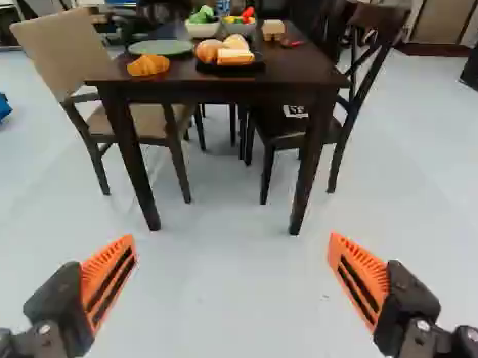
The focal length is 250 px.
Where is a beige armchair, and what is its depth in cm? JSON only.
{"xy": [69, 51], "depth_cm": 101.2}
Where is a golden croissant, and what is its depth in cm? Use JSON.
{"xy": [148, 66], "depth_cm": 73.6}
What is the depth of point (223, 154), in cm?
168.4
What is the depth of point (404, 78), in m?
2.917
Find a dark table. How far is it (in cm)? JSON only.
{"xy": [233, 88], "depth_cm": 73.2}
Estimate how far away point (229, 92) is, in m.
0.741
